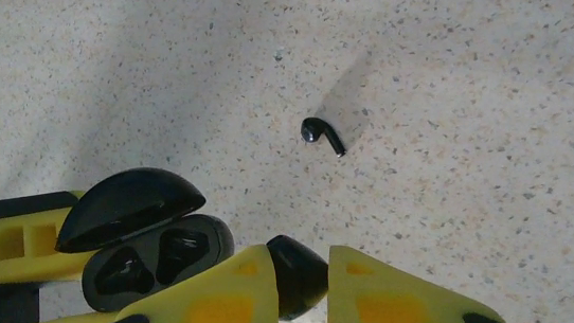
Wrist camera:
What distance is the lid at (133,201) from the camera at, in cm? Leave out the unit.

12.2

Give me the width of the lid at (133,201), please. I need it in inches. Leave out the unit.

0.8

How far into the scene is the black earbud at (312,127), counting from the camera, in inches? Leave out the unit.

10.0

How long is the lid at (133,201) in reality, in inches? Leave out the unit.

1.6

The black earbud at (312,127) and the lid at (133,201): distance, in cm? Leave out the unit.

14.6

